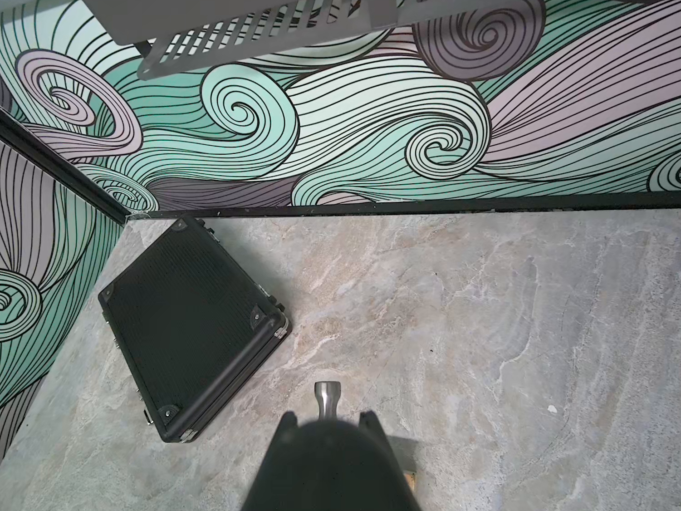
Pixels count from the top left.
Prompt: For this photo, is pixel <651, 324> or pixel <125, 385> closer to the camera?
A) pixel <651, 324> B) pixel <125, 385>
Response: A

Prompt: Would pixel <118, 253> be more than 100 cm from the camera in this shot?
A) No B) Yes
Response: A

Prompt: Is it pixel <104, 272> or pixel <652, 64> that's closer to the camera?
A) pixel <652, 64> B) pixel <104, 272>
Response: A

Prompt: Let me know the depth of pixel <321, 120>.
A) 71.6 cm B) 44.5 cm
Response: B

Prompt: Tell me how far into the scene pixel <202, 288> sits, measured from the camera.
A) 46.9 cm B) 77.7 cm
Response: A

